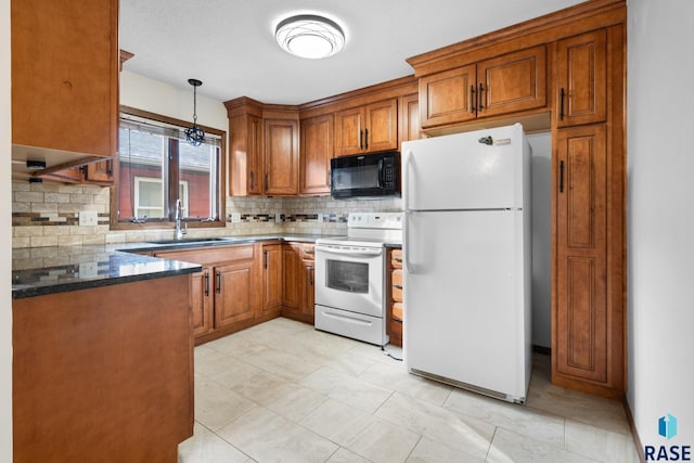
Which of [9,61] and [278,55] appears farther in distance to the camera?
[278,55]

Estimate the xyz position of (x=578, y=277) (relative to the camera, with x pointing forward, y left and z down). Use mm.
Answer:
(2100, -1451, 285)

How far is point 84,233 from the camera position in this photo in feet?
8.56

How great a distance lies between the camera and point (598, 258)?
2.04 m

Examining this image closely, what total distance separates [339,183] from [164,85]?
189cm

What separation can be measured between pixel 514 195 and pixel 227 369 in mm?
2291

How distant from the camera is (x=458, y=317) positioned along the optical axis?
2133 mm

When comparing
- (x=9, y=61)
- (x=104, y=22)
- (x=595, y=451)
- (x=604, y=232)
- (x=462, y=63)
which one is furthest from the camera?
(x=462, y=63)

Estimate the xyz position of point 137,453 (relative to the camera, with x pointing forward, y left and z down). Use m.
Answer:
(1.34, 0.84, 0.89)

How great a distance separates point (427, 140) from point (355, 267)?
4.33ft

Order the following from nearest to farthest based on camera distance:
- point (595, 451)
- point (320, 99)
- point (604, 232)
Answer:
point (595, 451)
point (604, 232)
point (320, 99)

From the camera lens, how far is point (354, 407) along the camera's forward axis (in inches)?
78.2

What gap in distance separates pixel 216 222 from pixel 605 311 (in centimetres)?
343

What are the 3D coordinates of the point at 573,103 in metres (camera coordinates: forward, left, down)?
(2.09, -1.41, -0.80)

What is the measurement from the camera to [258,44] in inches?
96.7

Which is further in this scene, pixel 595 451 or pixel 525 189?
pixel 525 189

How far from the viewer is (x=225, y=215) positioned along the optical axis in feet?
12.2

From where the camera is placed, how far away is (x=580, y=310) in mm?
2098

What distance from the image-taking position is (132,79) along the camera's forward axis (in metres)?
2.91

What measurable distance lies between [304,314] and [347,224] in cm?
107

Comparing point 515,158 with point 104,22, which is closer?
point 104,22

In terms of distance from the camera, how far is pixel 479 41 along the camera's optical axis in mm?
2355

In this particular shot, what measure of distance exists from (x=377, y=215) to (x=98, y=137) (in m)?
2.54
